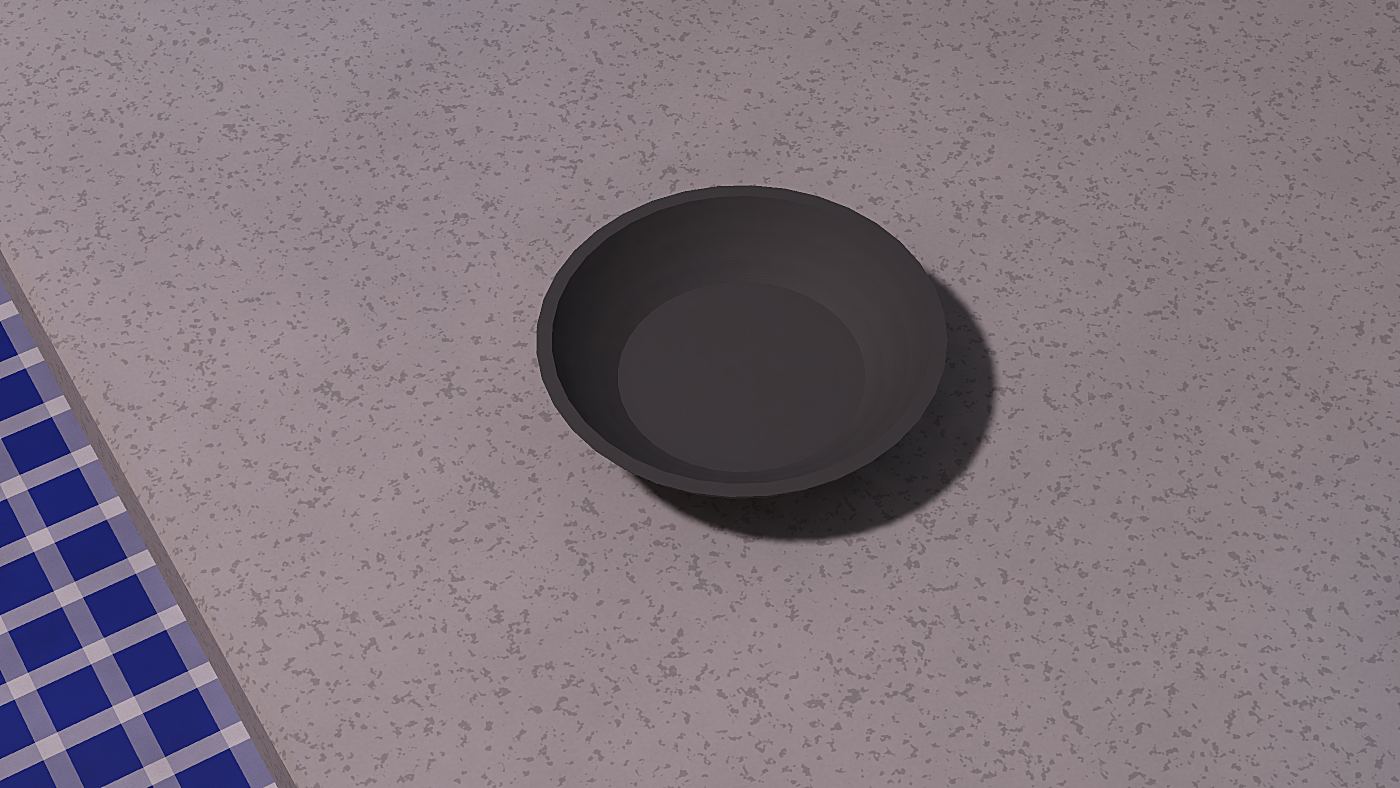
(1) How wide does the hand have to open to take the bowl located at column 741, row 341?
Solution: The bowl located at column 741, row 341: about 7.8cm.
(2) Where along the depth axis is the bowl located at column 741, row 341, counting from the camera?
Solution: About 48.2cm from the camera.
